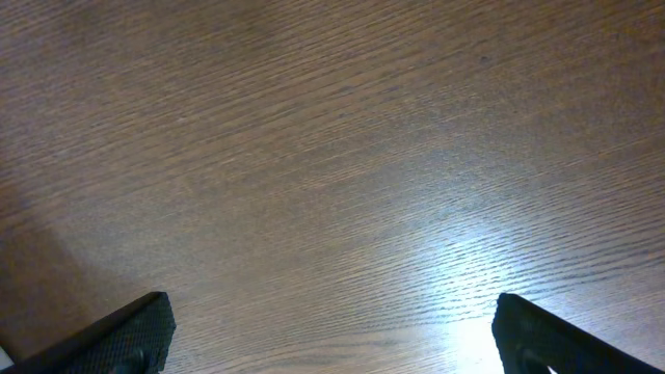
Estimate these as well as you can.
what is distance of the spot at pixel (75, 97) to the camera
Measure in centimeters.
19.7 cm
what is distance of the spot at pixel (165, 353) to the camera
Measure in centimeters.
9.4 cm
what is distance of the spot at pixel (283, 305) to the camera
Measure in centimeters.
23.8 cm
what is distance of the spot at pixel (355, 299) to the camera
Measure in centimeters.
23.7 cm
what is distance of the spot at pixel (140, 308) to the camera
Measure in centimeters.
8.1 cm
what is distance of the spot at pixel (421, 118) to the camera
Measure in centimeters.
20.2 cm
